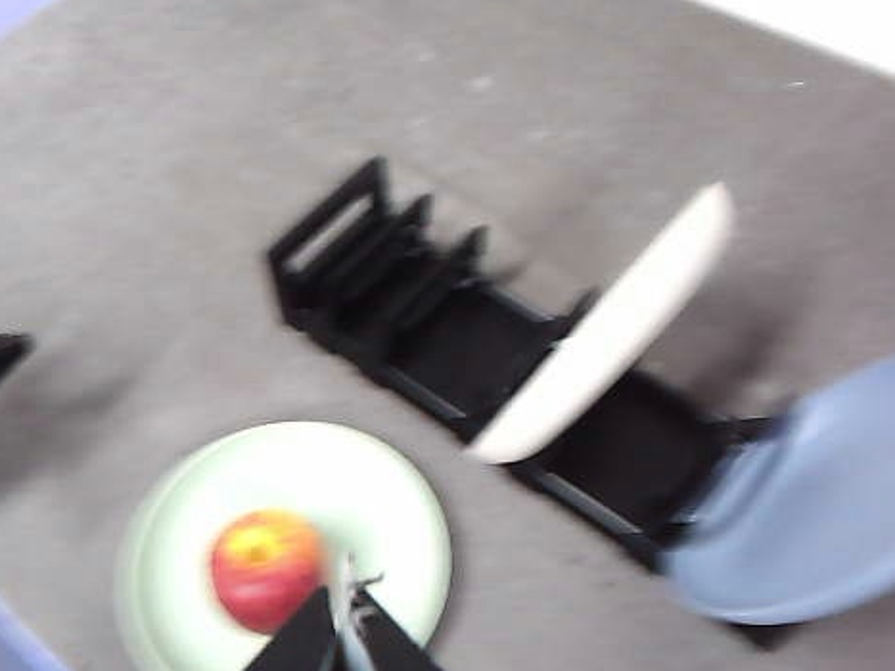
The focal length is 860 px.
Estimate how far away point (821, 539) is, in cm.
45.6
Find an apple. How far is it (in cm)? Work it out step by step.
Location: (265, 564)
Opposite edges: (224, 605), (307, 522)
Size in the image = sqrt((307 - 224)^2 + (605 - 522)^2) = 117 px
True size: about 7.0 cm
Depth = focal length * true size / size in the image = 860 * 7.0 / 117 = 51.5 cm
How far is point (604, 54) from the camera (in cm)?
78.1
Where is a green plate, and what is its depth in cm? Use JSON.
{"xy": [324, 472], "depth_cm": 58.8}
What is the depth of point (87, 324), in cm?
67.8
